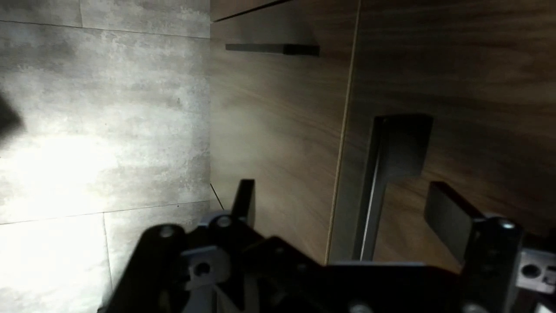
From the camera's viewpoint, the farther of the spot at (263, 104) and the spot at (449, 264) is the spot at (263, 104).
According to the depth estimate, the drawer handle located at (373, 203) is 18.5 centimetres from the camera.
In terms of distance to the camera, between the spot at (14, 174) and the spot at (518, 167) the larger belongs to the spot at (14, 174).
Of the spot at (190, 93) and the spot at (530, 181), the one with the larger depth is the spot at (190, 93).
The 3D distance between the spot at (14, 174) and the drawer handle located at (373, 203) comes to 87.4 centimetres.
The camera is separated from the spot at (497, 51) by 14.6 centimetres.
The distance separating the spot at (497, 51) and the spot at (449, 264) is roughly 11.1 centimetres.
